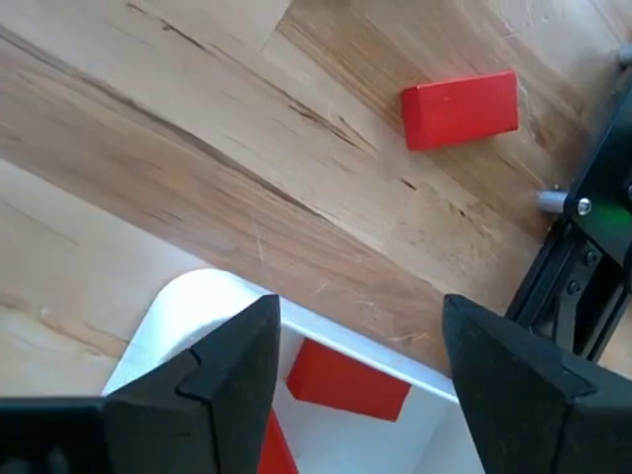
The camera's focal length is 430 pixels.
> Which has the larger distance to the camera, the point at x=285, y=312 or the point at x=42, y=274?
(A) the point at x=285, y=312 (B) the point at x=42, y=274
(A)
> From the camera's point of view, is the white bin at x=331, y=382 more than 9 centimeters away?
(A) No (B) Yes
(B)
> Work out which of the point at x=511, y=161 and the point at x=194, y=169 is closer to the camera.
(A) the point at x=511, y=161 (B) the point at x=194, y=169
(B)
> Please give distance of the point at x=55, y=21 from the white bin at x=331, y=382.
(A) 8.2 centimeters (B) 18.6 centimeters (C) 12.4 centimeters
(B)
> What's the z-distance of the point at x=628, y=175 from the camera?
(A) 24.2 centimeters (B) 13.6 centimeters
(A)
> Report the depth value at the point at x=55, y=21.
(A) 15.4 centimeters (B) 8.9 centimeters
(A)
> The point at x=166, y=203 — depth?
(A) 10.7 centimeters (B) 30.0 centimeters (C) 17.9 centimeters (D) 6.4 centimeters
(C)
